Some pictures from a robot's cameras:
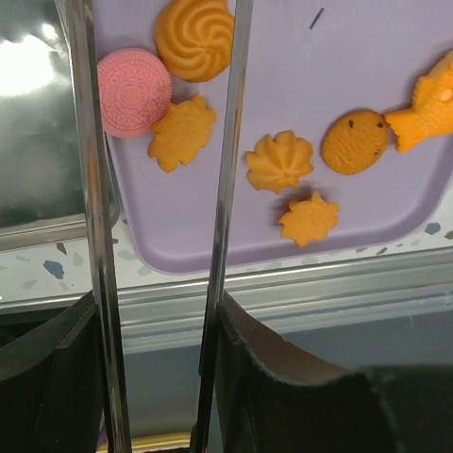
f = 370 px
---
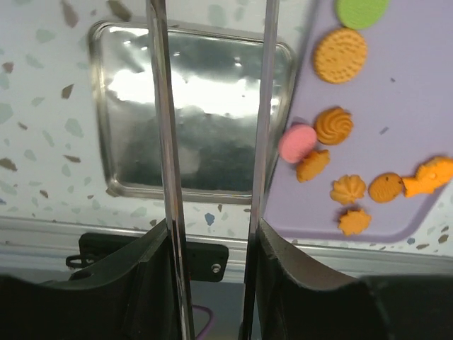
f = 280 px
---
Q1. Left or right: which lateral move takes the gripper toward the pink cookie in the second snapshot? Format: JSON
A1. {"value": "right"}

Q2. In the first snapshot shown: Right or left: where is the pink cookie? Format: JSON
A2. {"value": "left"}

